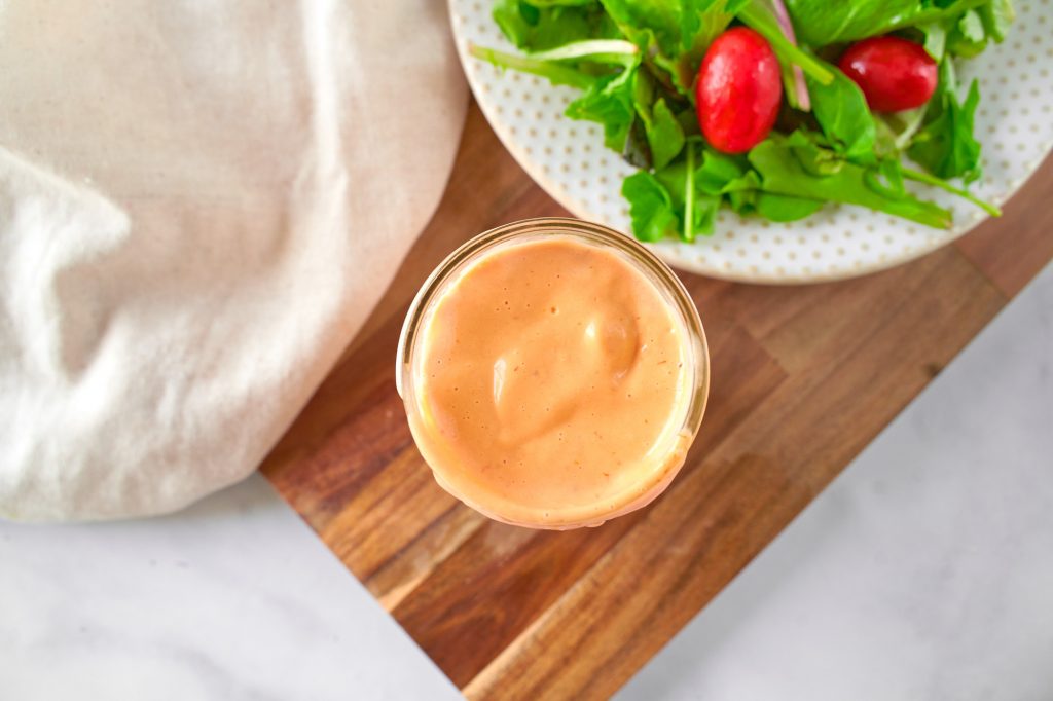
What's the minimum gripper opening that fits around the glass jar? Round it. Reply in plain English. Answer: My estimate is 3 inches.
